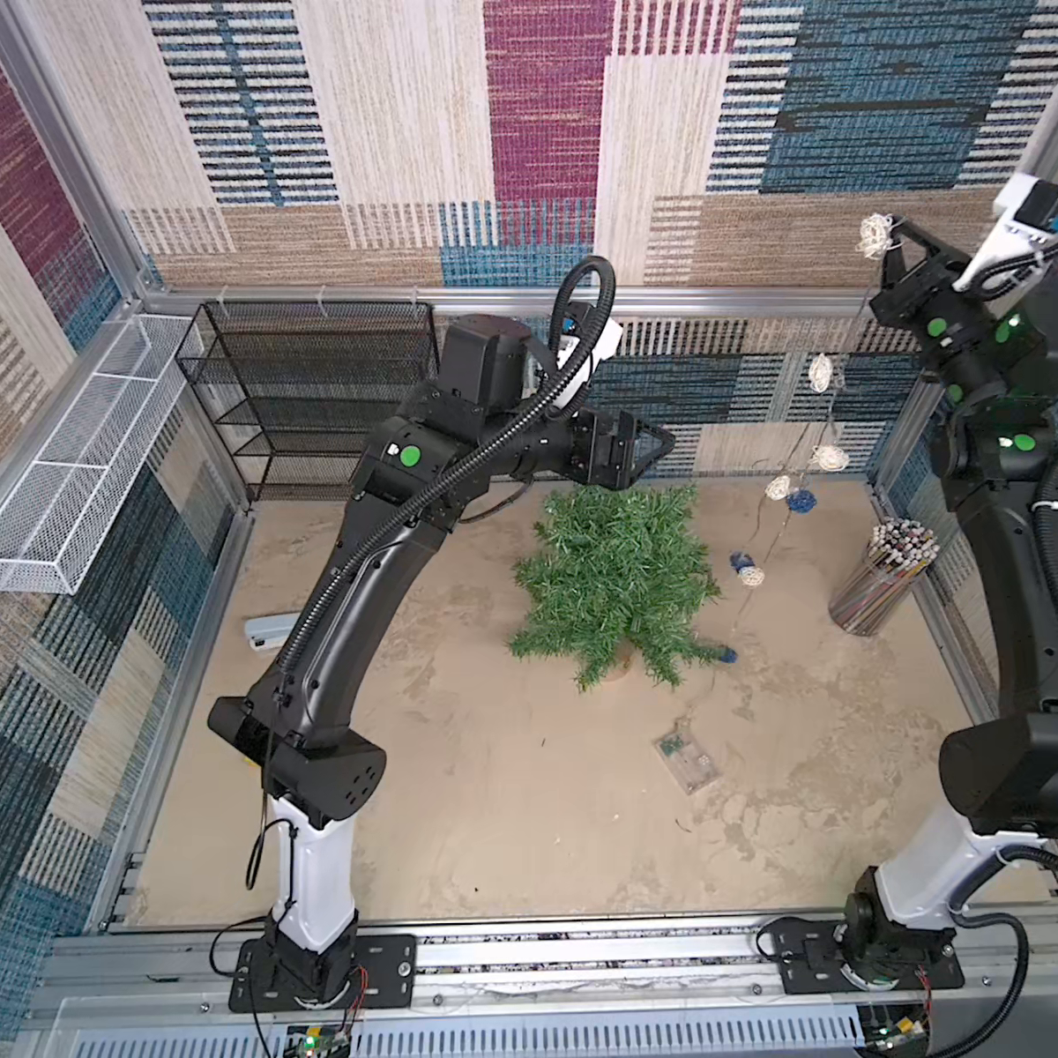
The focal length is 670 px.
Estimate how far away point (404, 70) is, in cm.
75.2
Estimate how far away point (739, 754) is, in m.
0.91
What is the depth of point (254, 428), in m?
1.15
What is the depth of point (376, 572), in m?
0.47
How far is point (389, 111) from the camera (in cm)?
78.4
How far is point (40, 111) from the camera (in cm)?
75.4
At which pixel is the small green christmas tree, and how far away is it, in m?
(601, 589), 0.715 m
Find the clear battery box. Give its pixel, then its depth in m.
(680, 748), 0.907 m
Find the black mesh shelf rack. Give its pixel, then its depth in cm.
(289, 389), 110.3 cm
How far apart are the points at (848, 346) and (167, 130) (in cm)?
99.0
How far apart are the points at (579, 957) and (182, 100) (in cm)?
109.1
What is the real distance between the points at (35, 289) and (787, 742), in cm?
109.5
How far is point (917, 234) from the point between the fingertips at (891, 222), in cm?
3.8
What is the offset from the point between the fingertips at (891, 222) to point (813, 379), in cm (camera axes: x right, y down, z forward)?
-5.3, 13.5, 5.1
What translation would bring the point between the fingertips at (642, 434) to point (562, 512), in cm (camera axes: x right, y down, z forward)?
-7.4, 7.0, 12.5
